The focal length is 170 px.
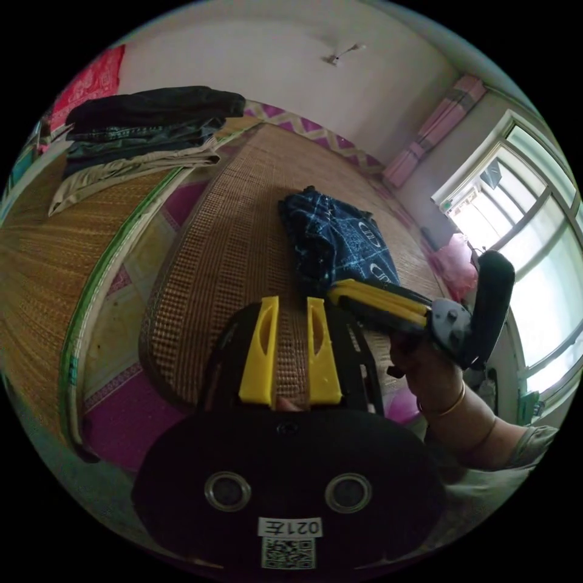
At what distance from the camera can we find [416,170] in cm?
141.1

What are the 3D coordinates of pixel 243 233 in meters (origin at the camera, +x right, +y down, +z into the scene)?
(-0.104, -0.133, 0.332)

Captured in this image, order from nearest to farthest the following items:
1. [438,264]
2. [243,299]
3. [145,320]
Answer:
1. [145,320]
2. [243,299]
3. [438,264]

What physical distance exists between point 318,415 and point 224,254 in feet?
0.978

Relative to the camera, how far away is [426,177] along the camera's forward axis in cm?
133.0

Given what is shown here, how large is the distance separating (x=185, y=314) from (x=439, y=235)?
2.111m

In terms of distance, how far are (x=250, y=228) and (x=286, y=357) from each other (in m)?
0.275

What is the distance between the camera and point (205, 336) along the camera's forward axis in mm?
212

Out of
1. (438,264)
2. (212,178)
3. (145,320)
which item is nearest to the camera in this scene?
(145,320)

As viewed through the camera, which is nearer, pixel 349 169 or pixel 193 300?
pixel 193 300

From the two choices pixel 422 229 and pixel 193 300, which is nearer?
pixel 193 300

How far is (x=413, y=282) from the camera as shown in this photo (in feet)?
1.952

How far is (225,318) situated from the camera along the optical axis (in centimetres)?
23.6

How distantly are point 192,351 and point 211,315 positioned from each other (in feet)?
0.192

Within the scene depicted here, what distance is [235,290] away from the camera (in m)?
0.266

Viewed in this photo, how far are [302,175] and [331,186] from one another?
175 millimetres

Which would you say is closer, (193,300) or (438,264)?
(193,300)

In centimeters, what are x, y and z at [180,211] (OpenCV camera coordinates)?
(-26.0, -19.8, 31.1)

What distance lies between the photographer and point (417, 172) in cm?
141.0

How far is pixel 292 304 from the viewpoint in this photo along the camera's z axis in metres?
0.301

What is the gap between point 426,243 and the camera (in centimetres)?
123.4

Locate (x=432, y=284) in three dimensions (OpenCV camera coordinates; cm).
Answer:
(73.5, -6.8, 72.3)

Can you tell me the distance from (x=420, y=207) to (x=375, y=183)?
595mm
